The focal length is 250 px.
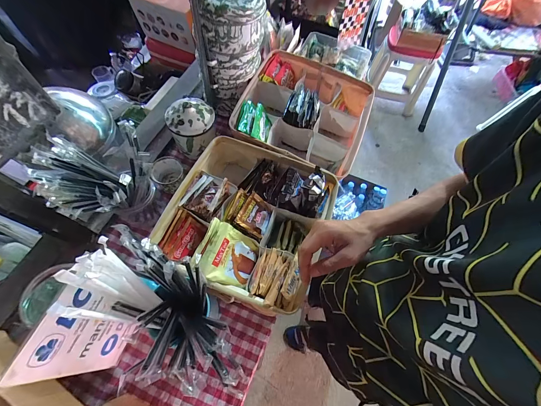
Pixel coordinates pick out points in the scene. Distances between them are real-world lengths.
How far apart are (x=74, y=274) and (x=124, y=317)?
80mm

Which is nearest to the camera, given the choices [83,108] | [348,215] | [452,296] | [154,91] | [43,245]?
[452,296]

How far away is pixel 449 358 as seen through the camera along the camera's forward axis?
0.233 metres

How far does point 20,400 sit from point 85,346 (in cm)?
7.5

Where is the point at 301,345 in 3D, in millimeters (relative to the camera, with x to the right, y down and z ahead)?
(147, 683, 1201)

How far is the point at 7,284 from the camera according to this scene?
44.9 centimetres

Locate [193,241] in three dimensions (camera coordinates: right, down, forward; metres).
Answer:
(-0.152, 0.076, 0.495)

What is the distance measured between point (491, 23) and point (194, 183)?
8.689 ft

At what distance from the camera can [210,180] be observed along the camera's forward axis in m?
0.500

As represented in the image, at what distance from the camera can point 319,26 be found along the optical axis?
80.7 centimetres

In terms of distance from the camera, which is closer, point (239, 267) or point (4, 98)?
point (4, 98)

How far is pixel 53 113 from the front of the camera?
332mm

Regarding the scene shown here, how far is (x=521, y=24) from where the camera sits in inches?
74.27

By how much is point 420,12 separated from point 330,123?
58.78 inches

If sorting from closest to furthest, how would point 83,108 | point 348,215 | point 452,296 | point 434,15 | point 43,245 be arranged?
1. point 452,296
2. point 43,245
3. point 83,108
4. point 348,215
5. point 434,15

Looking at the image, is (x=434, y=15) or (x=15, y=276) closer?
(x=15, y=276)

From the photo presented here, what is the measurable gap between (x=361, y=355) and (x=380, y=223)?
0.224 metres

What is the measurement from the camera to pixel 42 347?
0.964 ft

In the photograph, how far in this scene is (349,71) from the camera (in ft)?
2.447

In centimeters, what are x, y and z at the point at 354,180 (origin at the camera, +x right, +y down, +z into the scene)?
(46.3, -12.0, 137.2)

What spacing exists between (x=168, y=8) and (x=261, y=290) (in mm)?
874

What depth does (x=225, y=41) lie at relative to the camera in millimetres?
489

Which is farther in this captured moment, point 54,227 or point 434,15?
point 434,15
